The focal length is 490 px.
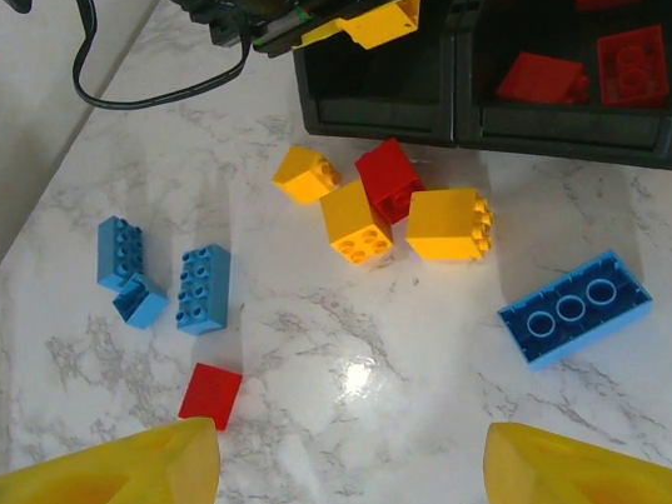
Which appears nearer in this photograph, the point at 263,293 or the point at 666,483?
the point at 666,483

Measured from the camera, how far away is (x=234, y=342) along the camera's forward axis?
1.170ft

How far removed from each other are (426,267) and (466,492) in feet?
0.422

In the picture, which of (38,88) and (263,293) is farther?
(38,88)

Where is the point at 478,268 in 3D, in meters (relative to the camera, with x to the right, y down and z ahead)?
(0.085, 0.010, 0.291)

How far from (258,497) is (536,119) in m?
0.274

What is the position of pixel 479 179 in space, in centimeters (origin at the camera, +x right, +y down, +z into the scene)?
(9.3, -4.7, 31.4)

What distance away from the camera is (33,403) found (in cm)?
43.6

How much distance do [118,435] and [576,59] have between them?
1.370 ft

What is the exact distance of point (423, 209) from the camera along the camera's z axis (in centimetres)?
28.8

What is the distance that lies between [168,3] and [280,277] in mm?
465

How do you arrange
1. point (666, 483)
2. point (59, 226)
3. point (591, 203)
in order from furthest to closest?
1. point (59, 226)
2. point (591, 203)
3. point (666, 483)

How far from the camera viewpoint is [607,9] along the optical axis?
0.314 m

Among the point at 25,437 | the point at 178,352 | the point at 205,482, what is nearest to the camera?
the point at 205,482

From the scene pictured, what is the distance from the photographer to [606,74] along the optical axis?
0.904 feet

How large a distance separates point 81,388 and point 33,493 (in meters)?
0.399

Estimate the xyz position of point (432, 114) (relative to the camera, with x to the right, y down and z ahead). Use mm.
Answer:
(59, -85, 302)

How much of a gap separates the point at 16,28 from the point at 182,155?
12.03 inches

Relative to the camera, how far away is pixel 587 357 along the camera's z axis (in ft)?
0.800

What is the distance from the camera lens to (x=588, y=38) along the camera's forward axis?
312 millimetres

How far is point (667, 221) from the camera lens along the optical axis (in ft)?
0.824

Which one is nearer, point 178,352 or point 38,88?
point 178,352

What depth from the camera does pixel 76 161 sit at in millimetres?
575
